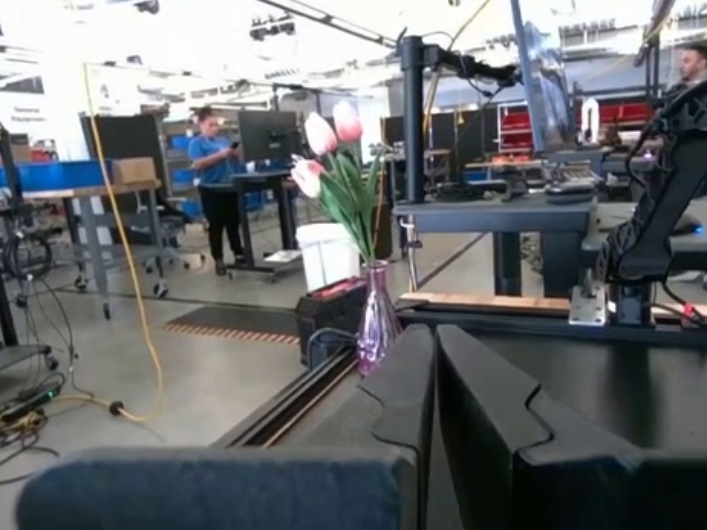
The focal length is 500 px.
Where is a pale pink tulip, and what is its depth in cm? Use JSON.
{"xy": [322, 140], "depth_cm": 57.4}
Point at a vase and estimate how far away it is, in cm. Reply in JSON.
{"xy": [380, 330], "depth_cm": 63.1}
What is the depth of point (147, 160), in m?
3.93
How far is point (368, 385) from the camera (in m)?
0.07
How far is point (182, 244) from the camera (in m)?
5.38
